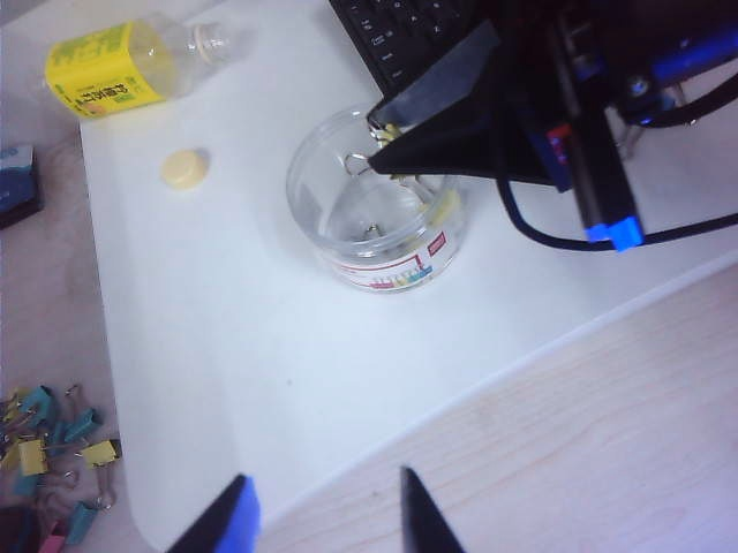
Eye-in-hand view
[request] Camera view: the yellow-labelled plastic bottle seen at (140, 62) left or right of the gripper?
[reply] left
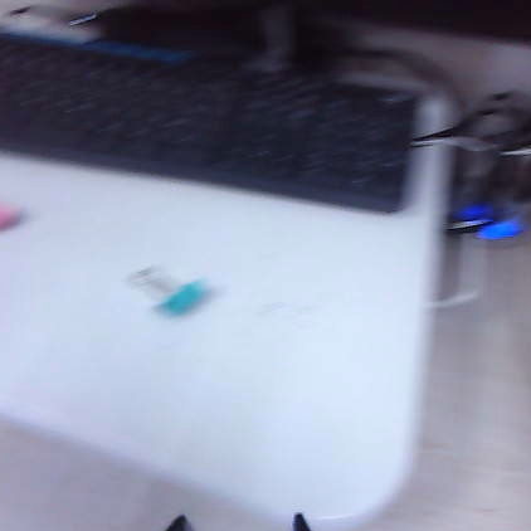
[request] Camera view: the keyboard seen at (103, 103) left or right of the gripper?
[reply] left
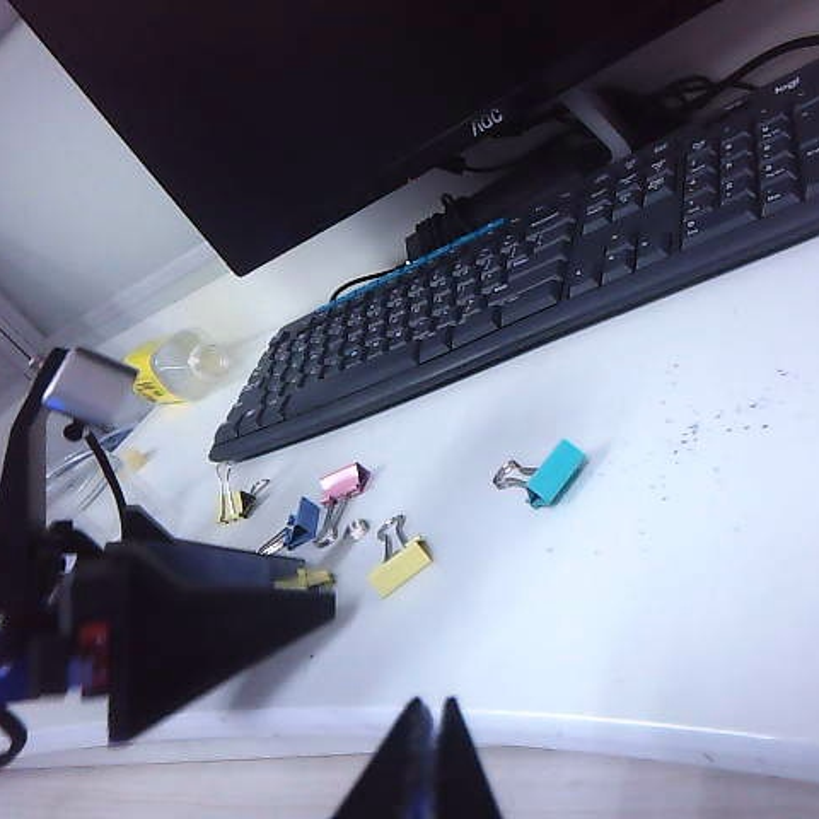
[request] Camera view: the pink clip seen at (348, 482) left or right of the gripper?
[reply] left
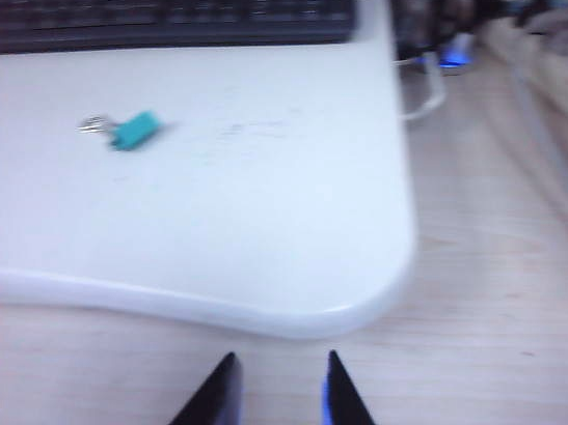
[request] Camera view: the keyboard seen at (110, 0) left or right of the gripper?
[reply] left
